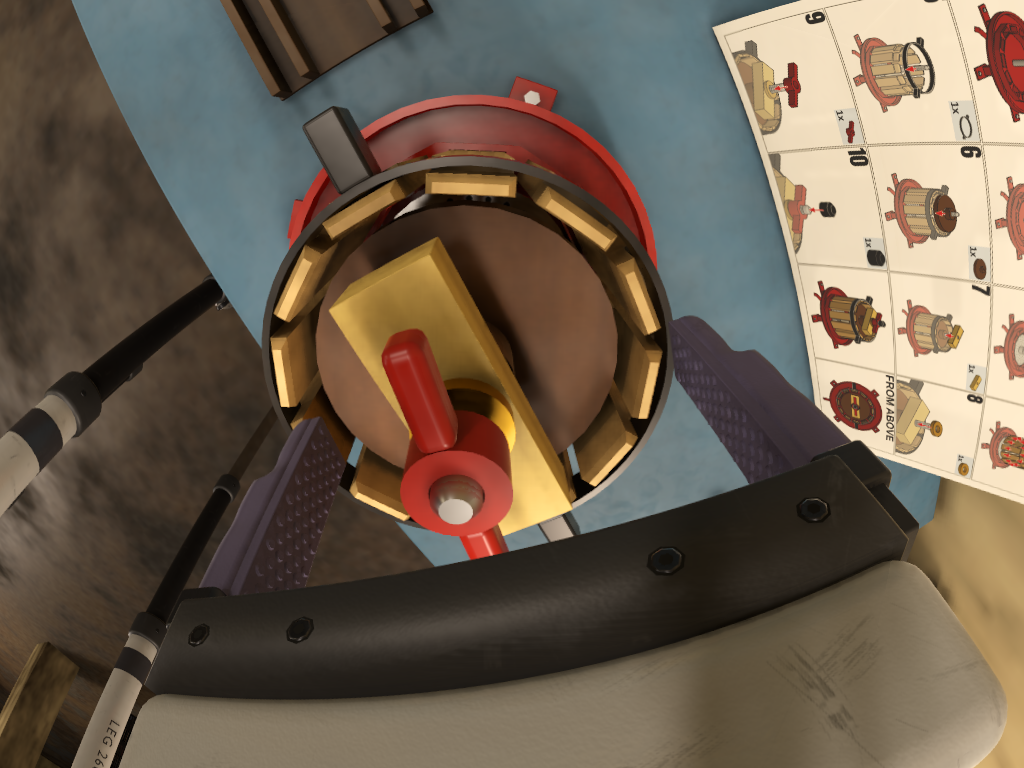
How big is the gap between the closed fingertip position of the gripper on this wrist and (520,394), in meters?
0.05

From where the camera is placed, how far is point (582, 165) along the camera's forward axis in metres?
0.31

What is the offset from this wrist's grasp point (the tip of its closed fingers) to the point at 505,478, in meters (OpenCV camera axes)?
(0.003, 0.024, -0.008)

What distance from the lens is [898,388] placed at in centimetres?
35.2

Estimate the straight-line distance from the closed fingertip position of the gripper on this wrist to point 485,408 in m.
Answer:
0.02

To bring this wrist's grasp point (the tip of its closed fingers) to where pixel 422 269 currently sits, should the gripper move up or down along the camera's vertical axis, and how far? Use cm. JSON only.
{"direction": "up", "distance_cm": 4.1}

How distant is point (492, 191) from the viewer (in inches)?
6.81

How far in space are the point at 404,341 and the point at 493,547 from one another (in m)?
0.07

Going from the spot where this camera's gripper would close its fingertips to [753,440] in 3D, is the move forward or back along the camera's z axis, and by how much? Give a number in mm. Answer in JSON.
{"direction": "back", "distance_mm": 56}

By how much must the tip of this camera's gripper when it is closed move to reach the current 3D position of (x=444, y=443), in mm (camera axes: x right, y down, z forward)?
(-14, 13, -15)

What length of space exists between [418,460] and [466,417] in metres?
0.02

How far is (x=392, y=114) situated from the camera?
271 millimetres

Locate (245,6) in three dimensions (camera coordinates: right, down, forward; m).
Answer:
(-0.201, -0.284, 0.264)

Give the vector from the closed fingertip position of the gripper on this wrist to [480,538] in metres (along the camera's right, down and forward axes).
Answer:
(-0.005, 0.046, 0.003)

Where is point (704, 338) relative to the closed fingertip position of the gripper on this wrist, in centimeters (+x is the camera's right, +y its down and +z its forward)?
(5.6, -1.6, -2.5)

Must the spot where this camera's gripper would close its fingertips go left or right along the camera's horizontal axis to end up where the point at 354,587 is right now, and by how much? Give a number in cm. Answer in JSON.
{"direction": "left", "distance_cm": 1.8}

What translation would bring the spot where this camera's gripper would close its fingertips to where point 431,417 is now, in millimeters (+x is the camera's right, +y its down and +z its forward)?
(-17, 5, -19)

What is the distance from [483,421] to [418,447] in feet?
0.08

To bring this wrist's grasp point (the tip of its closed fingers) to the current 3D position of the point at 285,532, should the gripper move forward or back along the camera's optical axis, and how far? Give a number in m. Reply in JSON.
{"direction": "back", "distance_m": 0.040}

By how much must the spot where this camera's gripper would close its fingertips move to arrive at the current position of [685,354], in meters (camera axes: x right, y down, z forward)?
(0.053, -0.012, -0.019)
